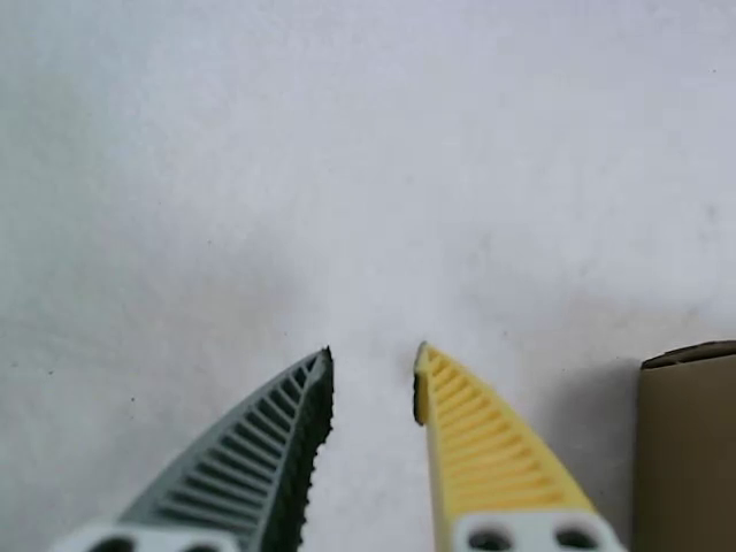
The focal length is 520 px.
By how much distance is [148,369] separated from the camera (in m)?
0.179

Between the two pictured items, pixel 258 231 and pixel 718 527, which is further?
pixel 258 231

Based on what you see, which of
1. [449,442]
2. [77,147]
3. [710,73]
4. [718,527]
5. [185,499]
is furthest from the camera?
[710,73]

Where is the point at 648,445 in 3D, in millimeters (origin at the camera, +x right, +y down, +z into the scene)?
(100, 61, 188)

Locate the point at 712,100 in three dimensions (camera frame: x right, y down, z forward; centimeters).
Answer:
(15.6, -8.0, 23.5)

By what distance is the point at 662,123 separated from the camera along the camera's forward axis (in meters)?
0.229

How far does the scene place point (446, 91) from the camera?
8.65 inches

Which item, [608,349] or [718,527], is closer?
[718,527]

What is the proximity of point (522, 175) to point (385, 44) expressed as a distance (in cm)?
8.1

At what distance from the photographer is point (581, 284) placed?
206 mm

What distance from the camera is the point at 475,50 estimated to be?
227 mm

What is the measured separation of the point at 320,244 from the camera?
19.7 cm

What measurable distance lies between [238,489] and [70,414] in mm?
117

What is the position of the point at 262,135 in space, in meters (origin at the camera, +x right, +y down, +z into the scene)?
(-0.042, -0.056, 0.205)

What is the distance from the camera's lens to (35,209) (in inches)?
7.35

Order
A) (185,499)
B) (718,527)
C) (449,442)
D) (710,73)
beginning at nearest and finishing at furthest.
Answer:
(185,499)
(449,442)
(718,527)
(710,73)

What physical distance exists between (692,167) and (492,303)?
0.111m

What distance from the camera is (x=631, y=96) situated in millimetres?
231

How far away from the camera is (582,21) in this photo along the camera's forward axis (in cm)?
23.8

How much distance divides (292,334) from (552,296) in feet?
0.333

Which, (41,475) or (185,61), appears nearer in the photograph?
(41,475)

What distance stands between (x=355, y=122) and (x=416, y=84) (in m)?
0.032

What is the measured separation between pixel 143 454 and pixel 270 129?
0.127 m
